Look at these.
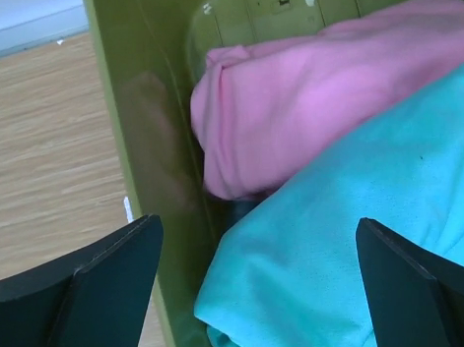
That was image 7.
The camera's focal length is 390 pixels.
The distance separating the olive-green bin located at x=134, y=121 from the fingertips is 11.9 cm.
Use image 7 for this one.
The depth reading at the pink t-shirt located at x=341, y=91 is 25.8 cm.
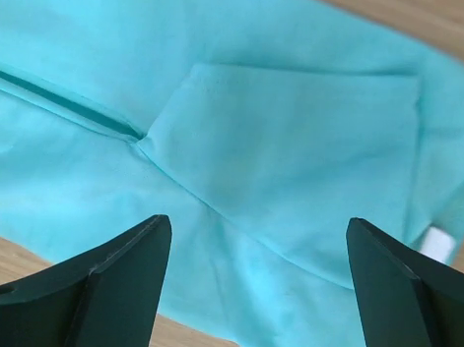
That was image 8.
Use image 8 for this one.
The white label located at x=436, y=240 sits 14.4 cm from the gripper's fingertips.
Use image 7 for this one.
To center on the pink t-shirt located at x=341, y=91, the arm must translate right.
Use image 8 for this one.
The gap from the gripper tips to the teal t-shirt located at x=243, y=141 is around 10.6 cm.
